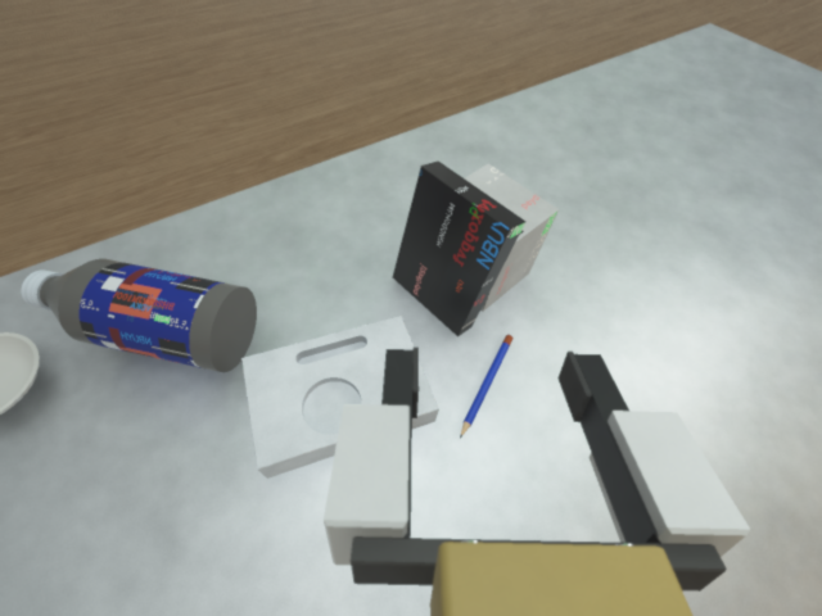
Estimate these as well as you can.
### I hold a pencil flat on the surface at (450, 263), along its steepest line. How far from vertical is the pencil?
13 deg.

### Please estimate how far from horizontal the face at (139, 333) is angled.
55 deg.

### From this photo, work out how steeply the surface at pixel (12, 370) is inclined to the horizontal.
0 deg.

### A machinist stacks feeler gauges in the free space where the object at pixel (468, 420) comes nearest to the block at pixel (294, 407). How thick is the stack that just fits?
0.8 inches.

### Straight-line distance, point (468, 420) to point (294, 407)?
5.0 inches.

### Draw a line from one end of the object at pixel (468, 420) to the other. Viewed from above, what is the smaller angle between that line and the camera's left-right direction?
61 deg.

